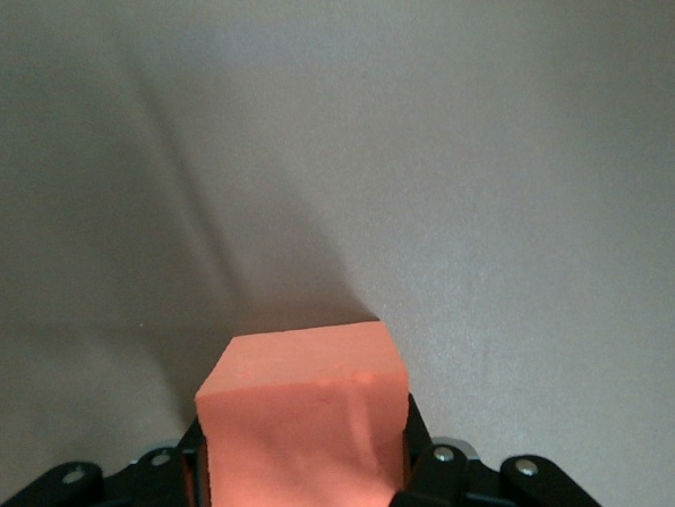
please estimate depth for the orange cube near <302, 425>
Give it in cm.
About 12.7 cm.

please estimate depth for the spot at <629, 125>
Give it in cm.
About 18.9 cm.

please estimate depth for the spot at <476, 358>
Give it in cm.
About 19.2 cm.

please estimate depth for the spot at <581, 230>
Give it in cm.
About 19.1 cm.

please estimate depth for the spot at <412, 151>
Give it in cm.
About 18.2 cm.

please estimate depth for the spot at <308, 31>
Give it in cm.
About 17.4 cm.

